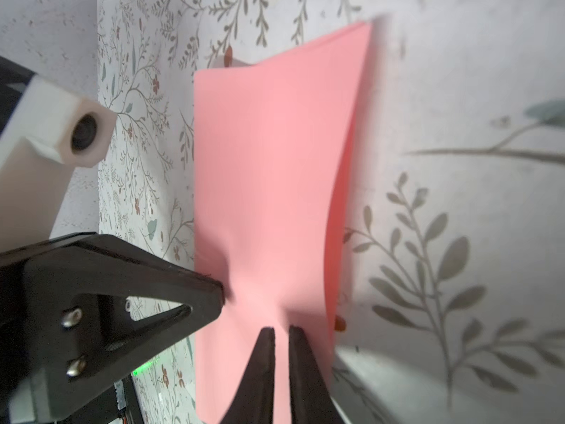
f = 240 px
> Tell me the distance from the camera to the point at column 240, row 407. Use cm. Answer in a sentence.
Seen from the camera, the point at column 240, row 407 lies at a depth of 6.0 cm.
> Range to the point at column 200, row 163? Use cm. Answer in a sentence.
From the lens, the point at column 200, row 163 is about 14.0 cm away.
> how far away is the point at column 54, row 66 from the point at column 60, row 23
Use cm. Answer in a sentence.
The 3D distance between the point at column 60, row 23 and the point at column 54, row 66 comes to 6.2 cm.
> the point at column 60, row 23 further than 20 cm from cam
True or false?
true
